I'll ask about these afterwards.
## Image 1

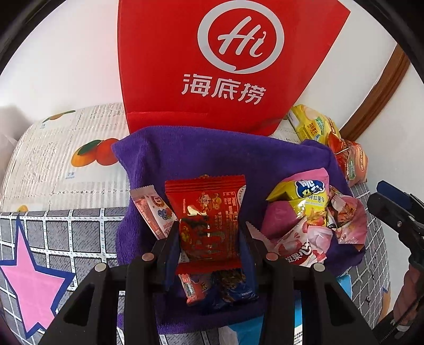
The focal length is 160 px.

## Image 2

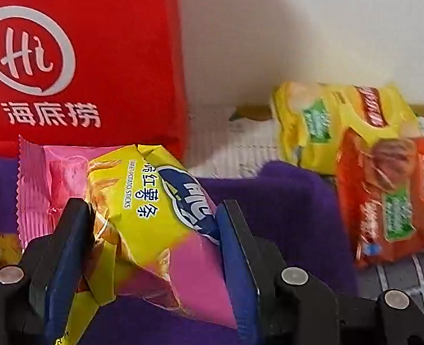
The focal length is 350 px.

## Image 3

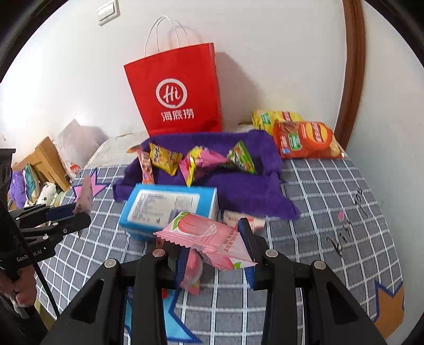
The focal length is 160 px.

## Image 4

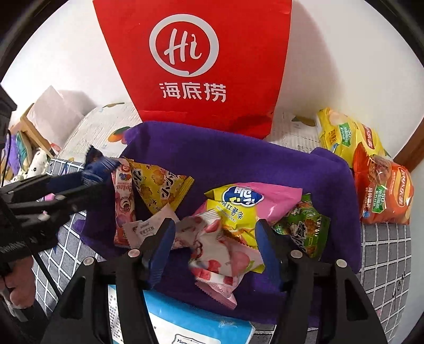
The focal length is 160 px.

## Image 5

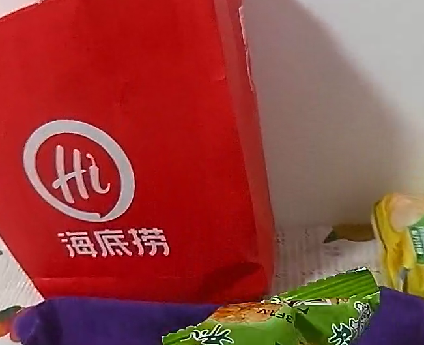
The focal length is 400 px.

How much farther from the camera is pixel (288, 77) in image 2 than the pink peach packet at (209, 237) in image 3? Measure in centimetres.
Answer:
31.7 centimeters
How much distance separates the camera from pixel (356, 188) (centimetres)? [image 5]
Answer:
38.3 centimeters
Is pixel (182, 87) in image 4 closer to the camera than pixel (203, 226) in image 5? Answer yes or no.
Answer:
Yes
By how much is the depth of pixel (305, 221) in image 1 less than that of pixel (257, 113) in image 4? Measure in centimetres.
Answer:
5.3 centimeters
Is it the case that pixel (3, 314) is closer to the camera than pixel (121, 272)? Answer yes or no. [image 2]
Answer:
Yes
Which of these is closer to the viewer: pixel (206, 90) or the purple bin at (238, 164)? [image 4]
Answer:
Pixel (206, 90)
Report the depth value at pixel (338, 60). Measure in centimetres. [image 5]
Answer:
32.5 centimeters
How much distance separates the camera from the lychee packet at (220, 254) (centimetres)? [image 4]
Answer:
12.8 centimeters
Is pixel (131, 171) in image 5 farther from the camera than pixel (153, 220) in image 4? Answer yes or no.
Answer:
Yes
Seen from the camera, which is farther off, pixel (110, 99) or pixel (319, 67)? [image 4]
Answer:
Pixel (110, 99)
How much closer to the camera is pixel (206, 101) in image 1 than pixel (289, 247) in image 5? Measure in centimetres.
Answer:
21.4 centimeters
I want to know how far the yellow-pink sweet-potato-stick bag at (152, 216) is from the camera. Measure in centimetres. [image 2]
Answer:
10.5 centimeters
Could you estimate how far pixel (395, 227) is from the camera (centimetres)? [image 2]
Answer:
27.2 centimeters
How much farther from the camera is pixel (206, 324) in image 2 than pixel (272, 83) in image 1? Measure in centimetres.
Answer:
10.2 centimeters
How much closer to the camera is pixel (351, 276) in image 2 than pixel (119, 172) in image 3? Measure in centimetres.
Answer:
16.1 centimeters
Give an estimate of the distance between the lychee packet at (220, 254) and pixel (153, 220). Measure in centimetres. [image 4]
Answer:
8.3 centimeters
